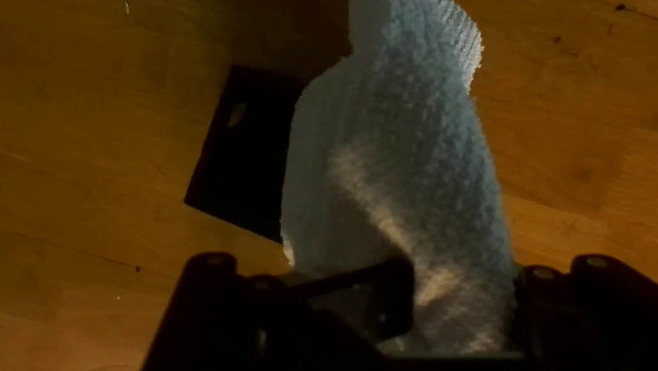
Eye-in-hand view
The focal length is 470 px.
As far as I can tell, point 356,116 is 13.0 cm from the camera.
The camera's distance to the towel at pixel 401,143 comes out to 12.8 cm.
The camera sees point 0,183 at a depth of 39.2 cm.
The distance from the camera to point 524,25 is 34.8 cm.
